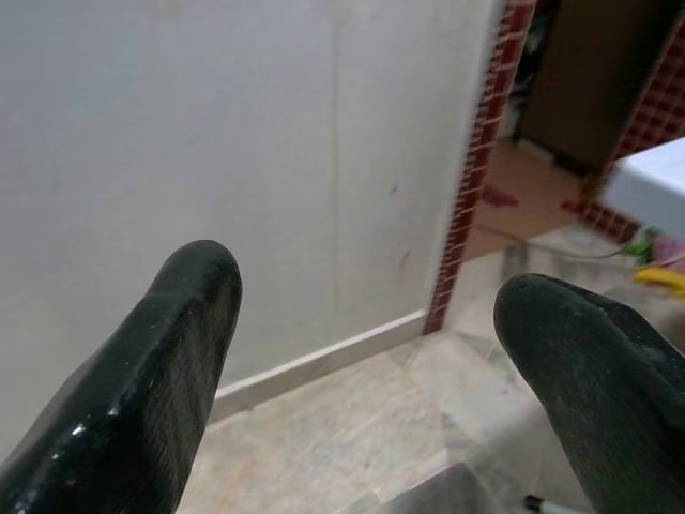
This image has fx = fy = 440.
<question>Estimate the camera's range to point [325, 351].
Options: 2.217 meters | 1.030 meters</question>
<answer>1.030 meters</answer>
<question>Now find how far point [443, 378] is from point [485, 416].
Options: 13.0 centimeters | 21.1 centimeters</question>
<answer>13.0 centimeters</answer>
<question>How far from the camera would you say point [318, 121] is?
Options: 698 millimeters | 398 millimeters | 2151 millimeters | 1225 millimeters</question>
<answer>698 millimeters</answer>
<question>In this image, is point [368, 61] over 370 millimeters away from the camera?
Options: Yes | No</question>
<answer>Yes</answer>
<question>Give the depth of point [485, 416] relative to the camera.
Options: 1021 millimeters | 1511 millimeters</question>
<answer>1021 millimeters</answer>
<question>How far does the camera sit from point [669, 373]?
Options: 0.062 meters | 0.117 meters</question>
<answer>0.062 meters</answer>
